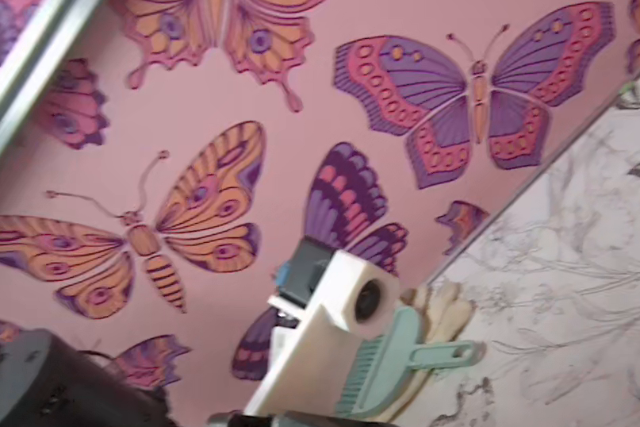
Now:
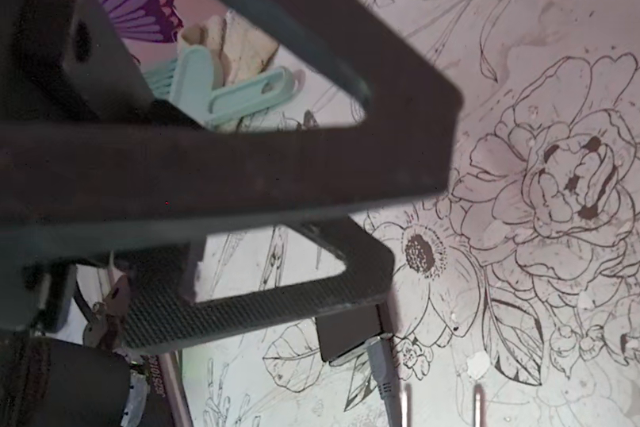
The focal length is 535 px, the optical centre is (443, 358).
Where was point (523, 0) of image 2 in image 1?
out of view
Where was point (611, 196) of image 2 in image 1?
out of view
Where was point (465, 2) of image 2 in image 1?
[620, 331]
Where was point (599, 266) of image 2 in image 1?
out of view
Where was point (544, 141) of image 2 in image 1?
out of view
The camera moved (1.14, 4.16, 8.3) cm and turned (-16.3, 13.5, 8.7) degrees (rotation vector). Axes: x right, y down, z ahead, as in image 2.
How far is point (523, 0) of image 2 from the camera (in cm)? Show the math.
Match in image 1: out of view, so can't triangulate
Depth ~ 26.3 cm
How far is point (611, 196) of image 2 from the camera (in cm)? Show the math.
Match in image 1: out of view, so can't triangulate
Depth ~ 21.6 cm
